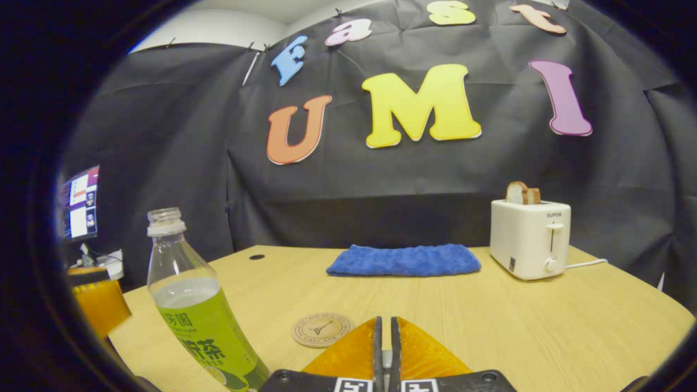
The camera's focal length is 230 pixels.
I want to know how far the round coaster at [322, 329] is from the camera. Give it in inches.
9.8 in.
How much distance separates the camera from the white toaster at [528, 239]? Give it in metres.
0.288 m.
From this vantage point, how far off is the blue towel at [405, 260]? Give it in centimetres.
48.4 cm.
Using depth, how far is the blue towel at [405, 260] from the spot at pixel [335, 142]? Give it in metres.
0.490 m.
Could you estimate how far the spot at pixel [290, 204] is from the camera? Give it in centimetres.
81.0 cm.
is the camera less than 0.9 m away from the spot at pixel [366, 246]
Yes.
